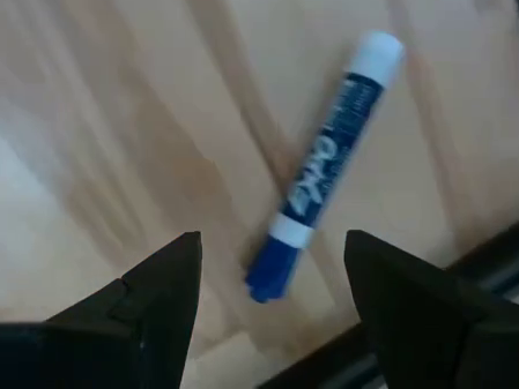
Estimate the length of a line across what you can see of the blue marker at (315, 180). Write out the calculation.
Actual size ≈ 12.4 cm
Edges: (255, 300), (390, 35)
Apparent size = √((390 - 255)² + (300 - 35)²) = 297 px
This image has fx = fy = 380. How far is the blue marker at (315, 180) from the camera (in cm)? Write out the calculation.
Depth = focal length · actual size / apparent size = 380 · 12.4 / 297 = 15.9 cm
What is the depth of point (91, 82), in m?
0.144
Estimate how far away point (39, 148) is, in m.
0.144
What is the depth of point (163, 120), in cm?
15.2
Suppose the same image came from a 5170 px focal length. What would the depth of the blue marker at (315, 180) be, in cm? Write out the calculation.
Depth = focal length · actual size / apparent size = 5170 · 12.4 / 297 = 215.9 cm
